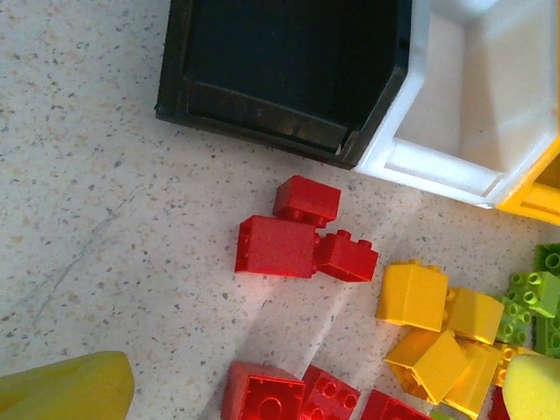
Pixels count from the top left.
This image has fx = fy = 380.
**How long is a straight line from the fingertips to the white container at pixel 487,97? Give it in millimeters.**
284

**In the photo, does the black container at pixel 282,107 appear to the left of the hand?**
yes

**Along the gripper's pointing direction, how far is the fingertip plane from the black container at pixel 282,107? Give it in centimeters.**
15

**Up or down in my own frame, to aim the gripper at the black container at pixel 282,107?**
up

